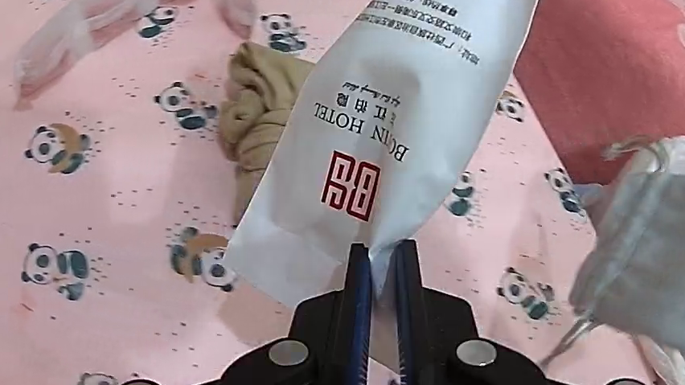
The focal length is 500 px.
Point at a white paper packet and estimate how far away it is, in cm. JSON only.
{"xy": [391, 112], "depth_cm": 11.9}
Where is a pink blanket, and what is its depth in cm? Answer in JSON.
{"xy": [655, 32], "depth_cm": 43.0}
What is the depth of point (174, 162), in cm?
24.2
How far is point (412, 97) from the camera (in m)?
0.12
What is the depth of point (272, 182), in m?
0.14
